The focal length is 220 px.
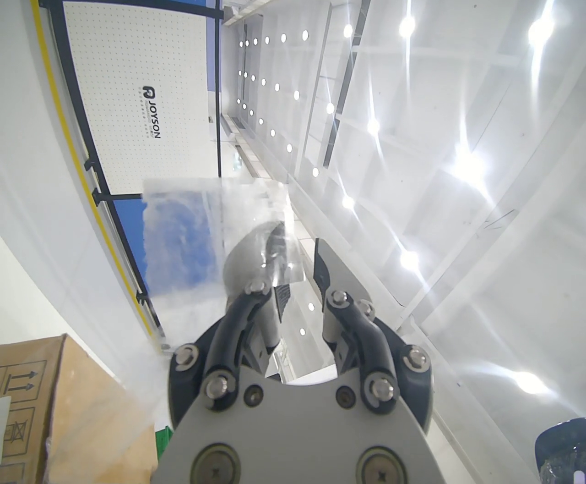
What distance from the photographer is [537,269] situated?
3398 millimetres

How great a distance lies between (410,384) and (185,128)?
2.402 metres

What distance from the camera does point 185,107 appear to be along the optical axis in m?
1.837

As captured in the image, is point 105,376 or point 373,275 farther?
point 373,275

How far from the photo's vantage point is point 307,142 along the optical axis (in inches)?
327.48

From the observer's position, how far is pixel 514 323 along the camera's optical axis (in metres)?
3.664

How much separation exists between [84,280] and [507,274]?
5.873 metres

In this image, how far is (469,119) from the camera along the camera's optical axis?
402.7 centimetres

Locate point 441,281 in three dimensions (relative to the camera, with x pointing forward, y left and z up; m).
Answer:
(4.889, -3.220, -0.886)

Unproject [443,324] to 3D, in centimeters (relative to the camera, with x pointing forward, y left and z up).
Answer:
(474.8, -320.4, -183.6)

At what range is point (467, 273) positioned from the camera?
4.423 m

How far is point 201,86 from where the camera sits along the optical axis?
179.5 cm

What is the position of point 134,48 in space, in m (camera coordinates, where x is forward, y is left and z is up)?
(1.484, 1.219, 1.434)

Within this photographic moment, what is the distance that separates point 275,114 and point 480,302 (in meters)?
9.951

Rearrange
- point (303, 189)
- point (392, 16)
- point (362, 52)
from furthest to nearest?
point (303, 189), point (362, 52), point (392, 16)

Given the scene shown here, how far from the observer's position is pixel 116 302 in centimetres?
215.8

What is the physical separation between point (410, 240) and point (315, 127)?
5.274 meters

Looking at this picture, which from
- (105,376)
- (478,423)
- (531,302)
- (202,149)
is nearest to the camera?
(105,376)

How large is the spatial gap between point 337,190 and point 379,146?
1.933 metres

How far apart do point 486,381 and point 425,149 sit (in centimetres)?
499.2

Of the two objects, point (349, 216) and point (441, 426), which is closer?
point (441, 426)

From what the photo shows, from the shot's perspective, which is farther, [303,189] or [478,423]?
[303,189]

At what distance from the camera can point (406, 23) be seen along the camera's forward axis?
456.7 centimetres
